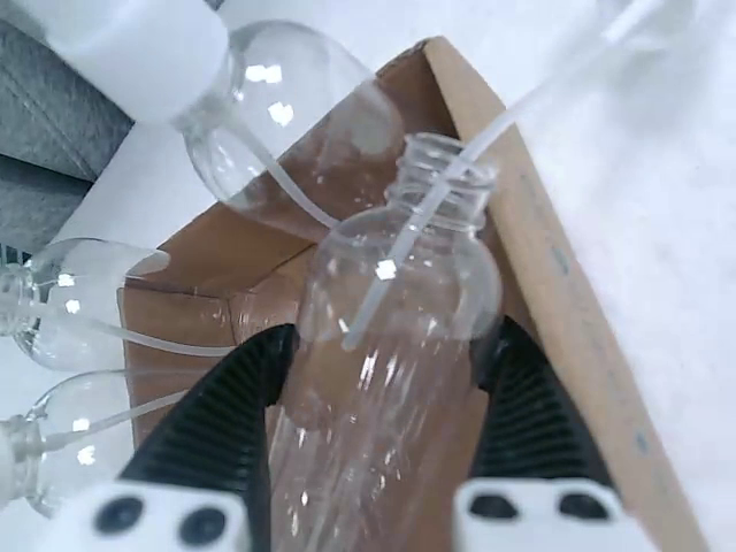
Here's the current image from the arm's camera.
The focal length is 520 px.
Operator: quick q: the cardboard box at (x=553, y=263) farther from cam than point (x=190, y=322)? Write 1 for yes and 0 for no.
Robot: 0
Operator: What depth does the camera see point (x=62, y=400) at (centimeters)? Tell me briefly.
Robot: Approximately 14.2 centimeters.
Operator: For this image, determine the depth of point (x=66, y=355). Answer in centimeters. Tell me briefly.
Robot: It's roughly 15.8 centimeters from the lens.
